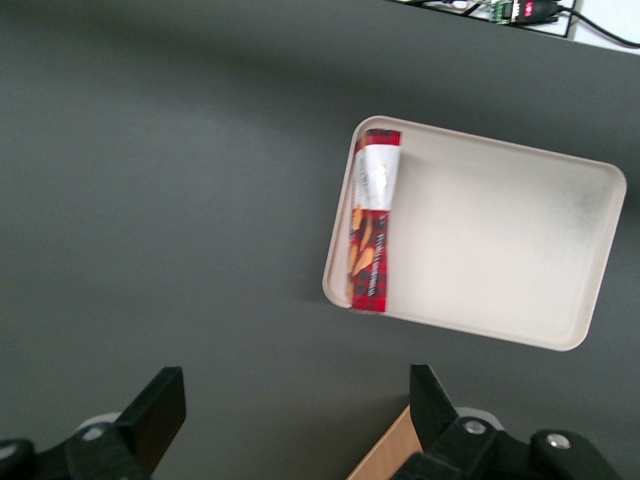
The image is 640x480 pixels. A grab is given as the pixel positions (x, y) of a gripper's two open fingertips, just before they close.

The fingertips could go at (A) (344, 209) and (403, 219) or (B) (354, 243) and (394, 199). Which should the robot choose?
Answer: A

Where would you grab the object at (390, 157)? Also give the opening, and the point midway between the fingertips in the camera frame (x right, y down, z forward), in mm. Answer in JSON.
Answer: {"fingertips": [[345, 219], [403, 223]], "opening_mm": 70, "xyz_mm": [61, -28, 461]}

